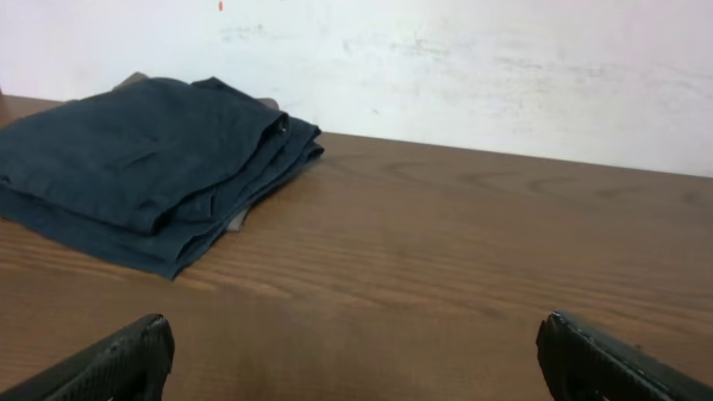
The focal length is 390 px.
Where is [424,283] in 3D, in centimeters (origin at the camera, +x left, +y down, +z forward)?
(-6.2, 7.6, 35.2)

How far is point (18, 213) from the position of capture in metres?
0.347

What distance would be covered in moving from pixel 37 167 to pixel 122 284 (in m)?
0.142

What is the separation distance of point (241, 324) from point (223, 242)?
101 millimetres

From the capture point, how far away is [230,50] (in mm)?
551

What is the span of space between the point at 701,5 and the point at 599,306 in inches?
17.53

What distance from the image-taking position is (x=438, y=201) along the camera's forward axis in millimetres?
477

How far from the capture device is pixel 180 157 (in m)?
0.406

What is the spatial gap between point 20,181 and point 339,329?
0.990 feet

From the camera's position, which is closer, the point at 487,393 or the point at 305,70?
the point at 487,393

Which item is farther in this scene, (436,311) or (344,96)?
(344,96)

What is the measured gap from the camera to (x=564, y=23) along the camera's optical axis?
1.693ft

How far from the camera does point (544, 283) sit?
37.1 cm

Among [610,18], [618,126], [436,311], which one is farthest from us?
[618,126]

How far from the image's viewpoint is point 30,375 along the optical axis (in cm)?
24.2

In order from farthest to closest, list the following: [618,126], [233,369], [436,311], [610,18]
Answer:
[618,126] > [610,18] > [436,311] > [233,369]

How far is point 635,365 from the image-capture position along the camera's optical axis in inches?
2.65

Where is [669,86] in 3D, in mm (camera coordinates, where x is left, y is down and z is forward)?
(-456, -167, 554)

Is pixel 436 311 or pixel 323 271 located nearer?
pixel 436 311

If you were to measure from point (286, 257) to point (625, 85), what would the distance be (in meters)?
0.544

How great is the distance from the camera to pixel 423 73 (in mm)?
558

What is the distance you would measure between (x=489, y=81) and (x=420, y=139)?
13.2 cm

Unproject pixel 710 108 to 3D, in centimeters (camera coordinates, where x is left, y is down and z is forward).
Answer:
(-52.9, -13.7, 56.9)
